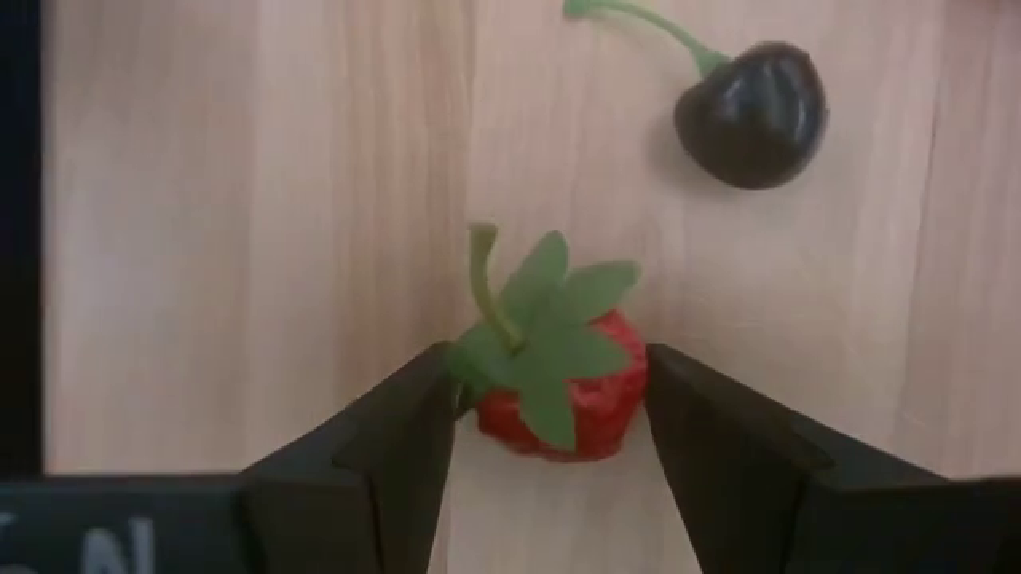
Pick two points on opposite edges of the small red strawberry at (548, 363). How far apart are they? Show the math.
True size ≈ 4.0 cm
Opposite edges: (532, 454), (567, 256)
Size in the image = sqrt((567 - 532)^2 + (454 - 256)^2) = 201 px
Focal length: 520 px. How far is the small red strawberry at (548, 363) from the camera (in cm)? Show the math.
Distance from the camera = focal length * true size / size in the image = 520 * 4.0 / 201 = 10.3 cm
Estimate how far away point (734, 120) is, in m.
0.088
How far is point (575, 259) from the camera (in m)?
0.108
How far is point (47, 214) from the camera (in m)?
0.114
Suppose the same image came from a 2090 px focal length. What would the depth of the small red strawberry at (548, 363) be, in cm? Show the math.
Distance from the camera = focal length * true size / size in the image = 2090 * 4.0 / 201 = 41.6 cm
